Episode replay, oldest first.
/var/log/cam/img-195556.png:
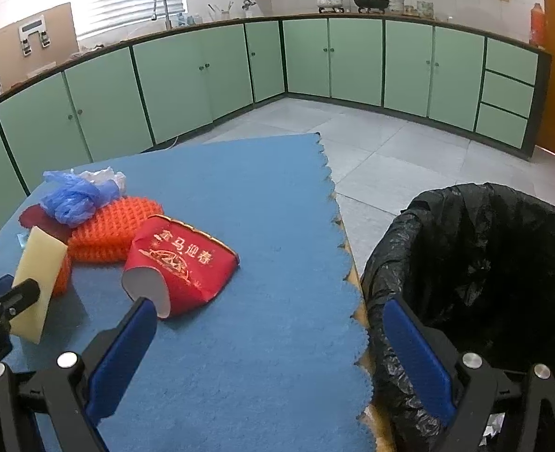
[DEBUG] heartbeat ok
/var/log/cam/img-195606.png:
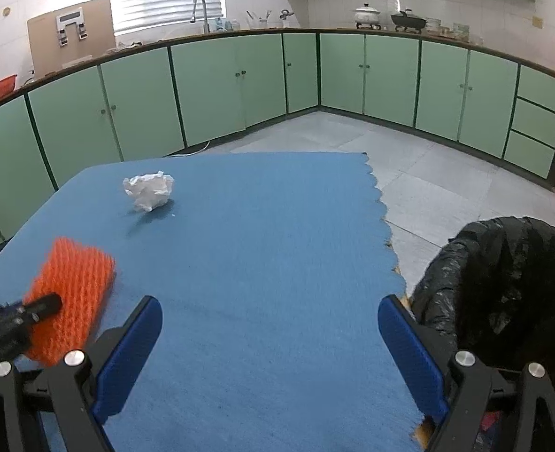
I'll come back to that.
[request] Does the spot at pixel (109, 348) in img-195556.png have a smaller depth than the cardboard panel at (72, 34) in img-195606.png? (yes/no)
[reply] yes
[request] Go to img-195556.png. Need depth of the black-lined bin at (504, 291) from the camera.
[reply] approx. 287mm
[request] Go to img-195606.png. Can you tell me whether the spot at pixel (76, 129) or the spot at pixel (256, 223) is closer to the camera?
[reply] the spot at pixel (256, 223)
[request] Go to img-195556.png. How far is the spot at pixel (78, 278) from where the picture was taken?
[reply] approx. 241mm
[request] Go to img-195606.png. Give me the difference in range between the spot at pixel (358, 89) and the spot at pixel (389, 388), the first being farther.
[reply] approx. 1908mm
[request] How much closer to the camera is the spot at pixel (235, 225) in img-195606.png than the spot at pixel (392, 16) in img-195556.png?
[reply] 1122mm
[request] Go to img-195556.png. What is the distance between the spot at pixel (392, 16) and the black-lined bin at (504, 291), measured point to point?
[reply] approx. 1930mm
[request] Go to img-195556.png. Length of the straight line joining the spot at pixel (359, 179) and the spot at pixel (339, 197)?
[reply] approx. 173mm
